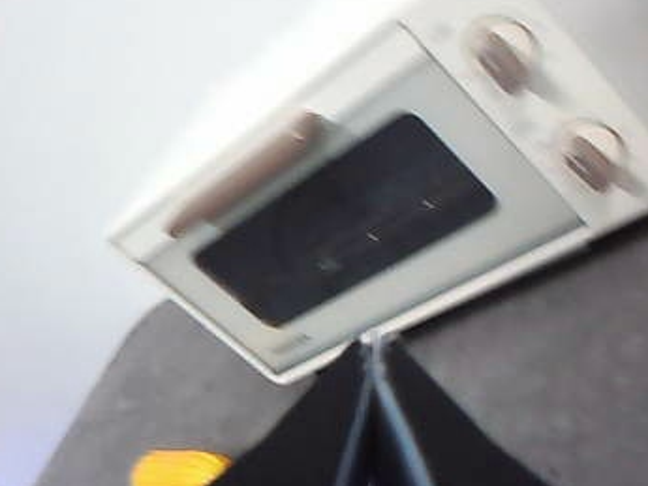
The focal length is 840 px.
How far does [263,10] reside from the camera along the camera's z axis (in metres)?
0.895

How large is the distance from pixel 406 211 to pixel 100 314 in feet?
2.775

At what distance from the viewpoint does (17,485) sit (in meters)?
1.641

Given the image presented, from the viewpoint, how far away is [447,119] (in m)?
0.466

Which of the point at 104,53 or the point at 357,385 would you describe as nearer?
the point at 357,385

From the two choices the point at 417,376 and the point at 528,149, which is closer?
the point at 417,376

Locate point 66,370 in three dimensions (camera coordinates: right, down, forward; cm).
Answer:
(-40.0, 19.8, 137.3)

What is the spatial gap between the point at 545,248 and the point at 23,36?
2.379ft

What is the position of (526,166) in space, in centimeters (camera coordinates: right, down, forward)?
(11.5, -4.4, 47.3)

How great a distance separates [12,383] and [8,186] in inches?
16.41

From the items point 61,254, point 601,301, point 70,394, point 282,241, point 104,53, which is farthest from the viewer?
point 70,394

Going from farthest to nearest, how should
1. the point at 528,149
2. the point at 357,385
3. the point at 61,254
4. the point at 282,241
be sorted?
1. the point at 61,254
2. the point at 282,241
3. the point at 528,149
4. the point at 357,385

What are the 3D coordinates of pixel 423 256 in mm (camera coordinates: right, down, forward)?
(65, 9, 547)

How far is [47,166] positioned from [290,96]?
713 mm

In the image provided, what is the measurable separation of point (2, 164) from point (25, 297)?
0.240 m

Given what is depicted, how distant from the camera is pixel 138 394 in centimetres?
100.9

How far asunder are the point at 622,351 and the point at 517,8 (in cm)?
19.2

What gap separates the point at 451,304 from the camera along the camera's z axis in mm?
568

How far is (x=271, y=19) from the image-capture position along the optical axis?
90.2 cm

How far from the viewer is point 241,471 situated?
0.090 m

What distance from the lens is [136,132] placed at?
104.6 cm

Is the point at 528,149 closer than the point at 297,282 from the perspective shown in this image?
Yes

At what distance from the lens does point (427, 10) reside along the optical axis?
425mm
